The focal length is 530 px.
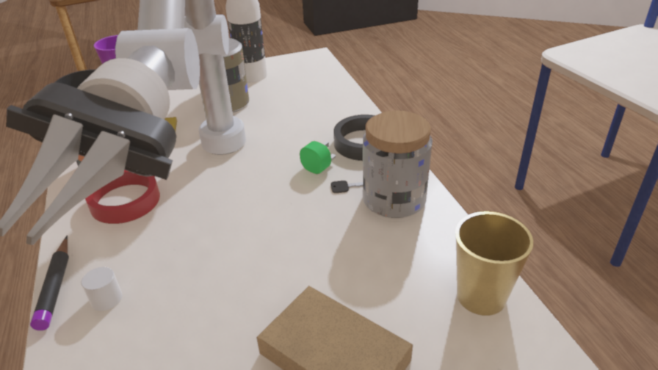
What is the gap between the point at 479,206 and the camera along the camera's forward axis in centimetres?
166.0

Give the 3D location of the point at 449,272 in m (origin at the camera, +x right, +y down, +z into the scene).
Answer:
(0.139, 0.102, 0.619)

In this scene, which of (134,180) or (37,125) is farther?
(134,180)

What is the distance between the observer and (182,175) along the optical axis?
2.590 feet

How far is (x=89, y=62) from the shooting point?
8.605 ft

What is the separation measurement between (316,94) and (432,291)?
49.3 cm

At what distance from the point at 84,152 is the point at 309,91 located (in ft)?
2.168

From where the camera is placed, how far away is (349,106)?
935 millimetres

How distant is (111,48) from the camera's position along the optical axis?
1001 mm

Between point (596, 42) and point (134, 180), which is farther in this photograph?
point (596, 42)

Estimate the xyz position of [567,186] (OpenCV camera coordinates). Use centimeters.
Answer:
(76.8, 0.6, 172.3)

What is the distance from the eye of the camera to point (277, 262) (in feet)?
2.106

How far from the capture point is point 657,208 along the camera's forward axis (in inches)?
64.01

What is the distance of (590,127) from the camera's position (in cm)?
199.9

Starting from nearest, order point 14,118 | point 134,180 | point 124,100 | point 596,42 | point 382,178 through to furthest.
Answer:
point 14,118 → point 124,100 → point 382,178 → point 134,180 → point 596,42

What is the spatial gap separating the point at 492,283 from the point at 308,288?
0.188 meters

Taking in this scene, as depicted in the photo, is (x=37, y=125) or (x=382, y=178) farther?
(x=382, y=178)

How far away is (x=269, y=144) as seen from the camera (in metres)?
0.849

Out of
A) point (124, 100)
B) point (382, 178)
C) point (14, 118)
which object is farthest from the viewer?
point (382, 178)

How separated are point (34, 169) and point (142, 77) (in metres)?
0.112

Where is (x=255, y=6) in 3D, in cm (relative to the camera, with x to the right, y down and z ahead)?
(-13.1, -31.7, 94.8)

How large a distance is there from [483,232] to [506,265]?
7.1 cm

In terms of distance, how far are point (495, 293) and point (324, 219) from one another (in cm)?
24.6
